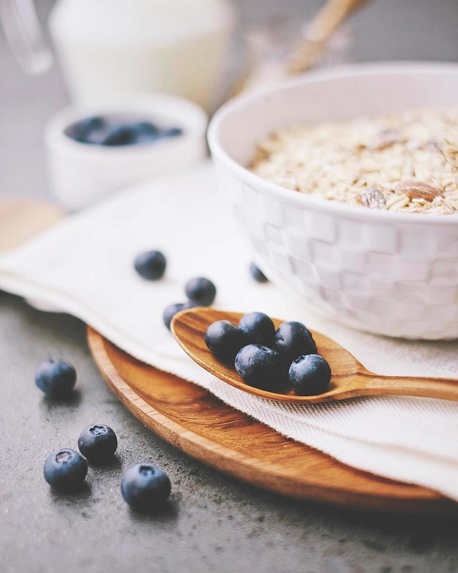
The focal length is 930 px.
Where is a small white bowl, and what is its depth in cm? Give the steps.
Location: (121, 161)
Edge pixels: (49, 171), (207, 122)
Apparent size = sqrt((207 - 49)^2 + (171 - 122)^2) = 165 px
True size: about 8.2 cm
Distance from the camera = focal length * true size / apparent size = 930 * 8.2 / 165 = 46.2 cm
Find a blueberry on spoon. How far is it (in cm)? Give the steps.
Location: (259, 367)
Edge pixels: (240, 350), (281, 386)
Apparent size = sqrt((281 - 240)^2 + (386 - 350)^2) = 55 px
True size: about 1.7 cm
Distance from the camera = focal length * true size / apparent size = 930 * 1.7 / 55 = 28.7 cm
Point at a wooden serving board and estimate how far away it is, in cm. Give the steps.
Location: (248, 441)
Edge pixels: (93, 356), (455, 511)
Apparent size = sqrt((455 - 93)^2 + (511 - 356)^2) = 394 px
True size: about 12.3 cm
Distance from the camera = focal length * true size / apparent size = 930 * 12.3 / 394 = 29.0 cm
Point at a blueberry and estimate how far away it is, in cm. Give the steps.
Location: (145, 487)
Edge pixels: (122, 477), (168, 496)
Apparent size = sqrt((168 - 122)^2 + (496 - 477)^2) = 50 px
True size: about 1.5 cm
Distance from the camera = focal length * true size / apparent size = 930 * 1.5 / 50 = 27.9 cm
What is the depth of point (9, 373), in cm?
33.5
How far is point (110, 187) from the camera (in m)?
0.456
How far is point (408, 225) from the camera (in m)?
0.271
